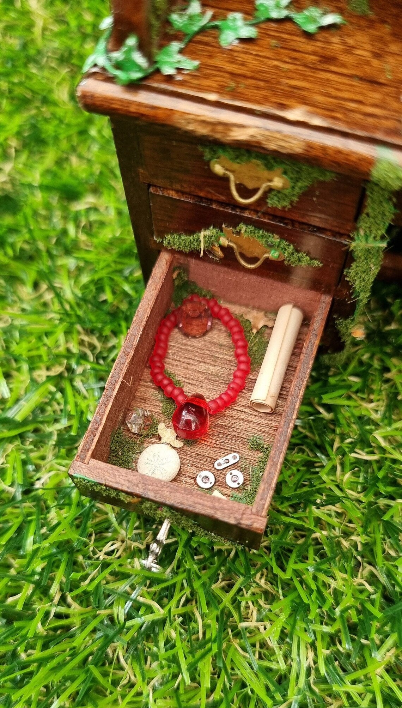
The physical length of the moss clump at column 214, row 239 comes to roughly 2.5 cm.
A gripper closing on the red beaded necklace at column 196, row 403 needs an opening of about 1.6 cm.
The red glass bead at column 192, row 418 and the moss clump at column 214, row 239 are 3.0 cm apart.
